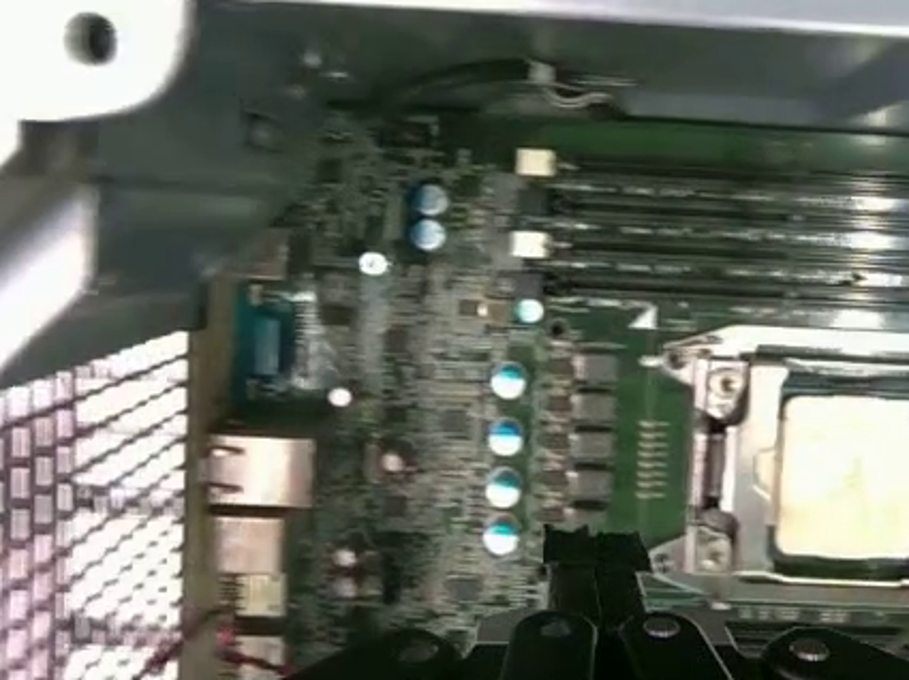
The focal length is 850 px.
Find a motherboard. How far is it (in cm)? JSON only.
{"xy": [892, 388], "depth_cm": 22.7}
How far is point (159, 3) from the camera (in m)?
0.08
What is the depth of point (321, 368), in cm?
22.9
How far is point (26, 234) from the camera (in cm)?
9.0
